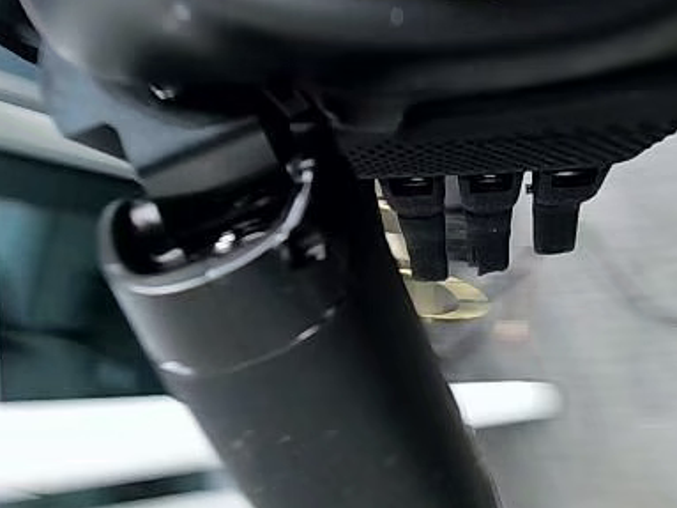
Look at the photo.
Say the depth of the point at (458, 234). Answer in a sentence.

The estimated depth of the point at (458, 234) from the camera is 178 mm.

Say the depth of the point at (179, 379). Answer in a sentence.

The estimated depth of the point at (179, 379) from the camera is 67 mm.

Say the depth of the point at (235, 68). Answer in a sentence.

The estimated depth of the point at (235, 68) from the camera is 57 mm.

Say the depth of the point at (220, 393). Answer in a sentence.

The estimated depth of the point at (220, 393) from the camera is 67 mm.

